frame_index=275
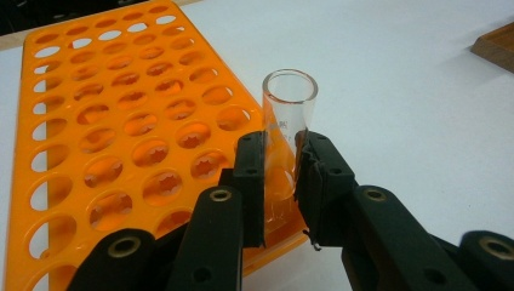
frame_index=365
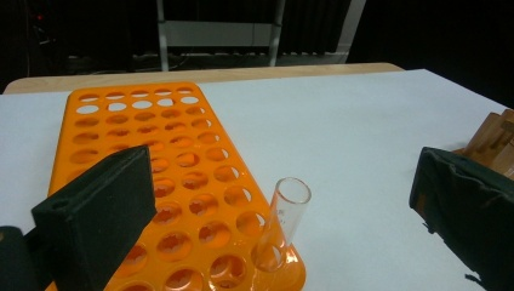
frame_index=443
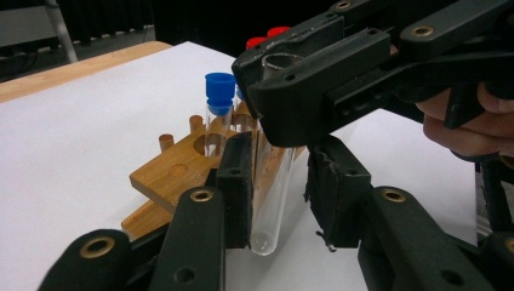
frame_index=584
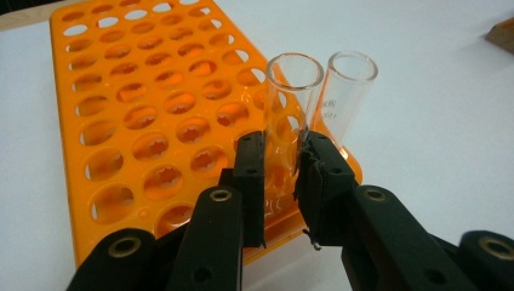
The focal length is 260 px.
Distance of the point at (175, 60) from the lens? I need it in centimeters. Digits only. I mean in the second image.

205.3

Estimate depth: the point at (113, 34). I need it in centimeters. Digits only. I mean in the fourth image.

19.8

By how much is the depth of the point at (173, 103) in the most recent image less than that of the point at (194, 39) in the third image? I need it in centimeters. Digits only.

108.6

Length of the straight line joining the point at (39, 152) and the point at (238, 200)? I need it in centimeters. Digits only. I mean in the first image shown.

12.6

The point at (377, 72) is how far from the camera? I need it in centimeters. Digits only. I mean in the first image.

24.1

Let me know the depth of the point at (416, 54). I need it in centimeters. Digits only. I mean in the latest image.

24.9

